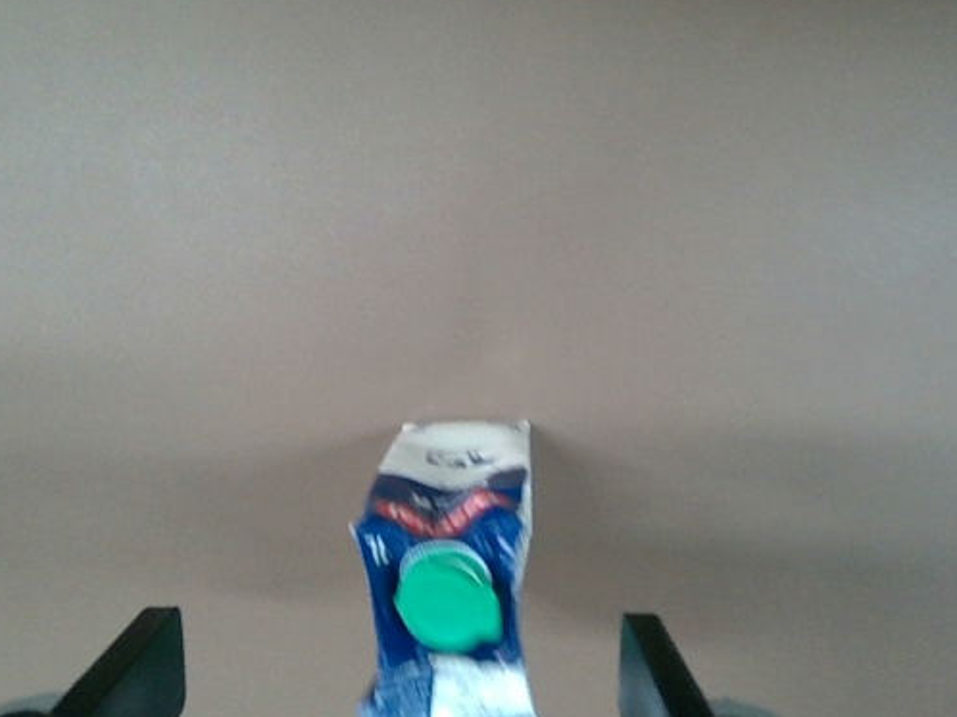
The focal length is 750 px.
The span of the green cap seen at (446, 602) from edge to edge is 3.3 centimeters.
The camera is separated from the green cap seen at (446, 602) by 24.5 centimeters.
